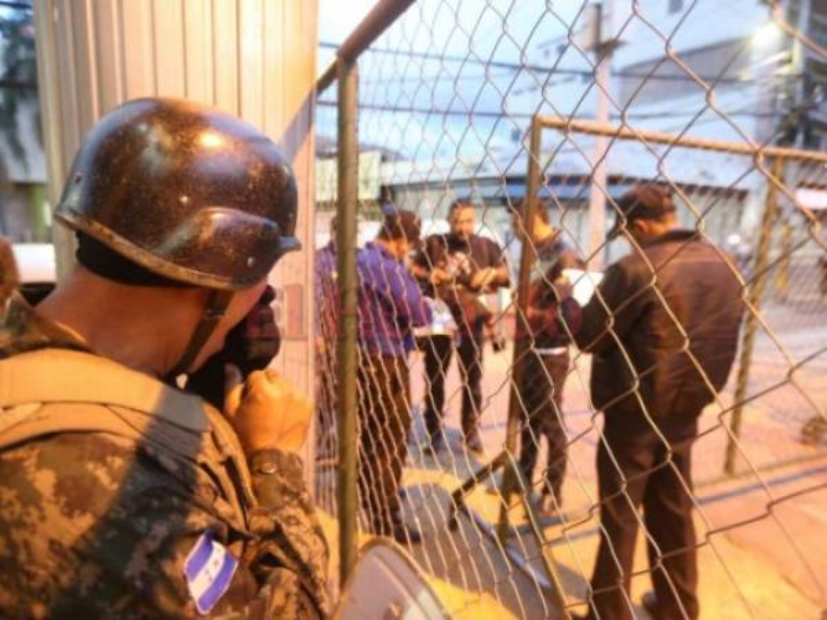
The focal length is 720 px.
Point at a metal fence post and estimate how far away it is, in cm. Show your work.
Location: (349, 309)
Endpoints: (341, 582), (349, 61)
Span in pixels = √((349 - 341)² + (582 - 61)²) = 521 px
True span ≈ 157.0 cm
Depth = focal length · true span / span in pixels = 720 · 157.0 / 521 = 217.0 cm
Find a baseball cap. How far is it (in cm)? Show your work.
Location: (641, 205)
Endpoints: (607, 234), (669, 190)
Span in pixels = √((669 - 607)² + (234 - 190)²) = 76 px
True span ≈ 28.7 cm
Depth = focal length · true span / span in pixels = 720 · 28.7 / 76 = 271.9 cm
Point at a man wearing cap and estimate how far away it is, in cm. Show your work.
Location: (388, 369)
Endpoints: (382, 535), (390, 212)
Span in pixels = √((390 - 382)² + (535 - 212)²) = 323 px
True span ≈ 154.9 cm
Depth = focal length · true span / span in pixels = 720 · 154.9 / 323 = 345.3 cm
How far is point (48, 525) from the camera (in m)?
1.23
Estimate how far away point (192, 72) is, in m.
2.02
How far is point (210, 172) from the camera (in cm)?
147.8
